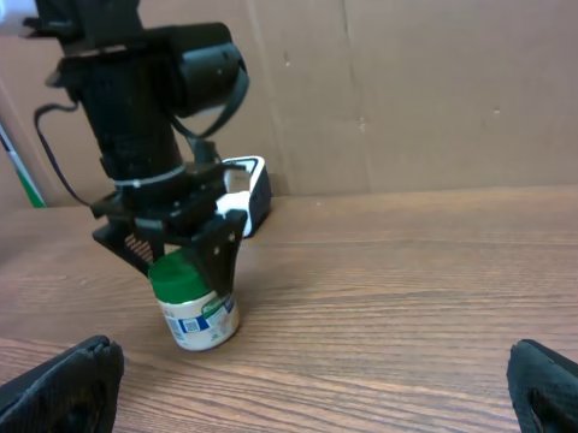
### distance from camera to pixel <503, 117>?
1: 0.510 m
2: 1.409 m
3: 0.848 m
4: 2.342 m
1: 0.510 m

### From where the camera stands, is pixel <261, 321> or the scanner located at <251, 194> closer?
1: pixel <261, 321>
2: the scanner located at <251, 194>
1: pixel <261, 321>

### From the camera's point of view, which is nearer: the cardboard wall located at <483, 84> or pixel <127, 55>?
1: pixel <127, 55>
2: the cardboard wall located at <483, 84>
1: pixel <127, 55>

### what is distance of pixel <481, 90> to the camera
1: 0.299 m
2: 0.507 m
2: 0.507 m

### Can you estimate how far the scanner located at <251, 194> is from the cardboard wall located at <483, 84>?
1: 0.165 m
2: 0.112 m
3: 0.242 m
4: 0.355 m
4: 0.355 m

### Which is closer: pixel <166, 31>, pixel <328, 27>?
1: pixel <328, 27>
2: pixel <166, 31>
2: pixel <166, 31>

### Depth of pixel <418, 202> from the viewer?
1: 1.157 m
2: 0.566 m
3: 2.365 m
2: 0.566 m

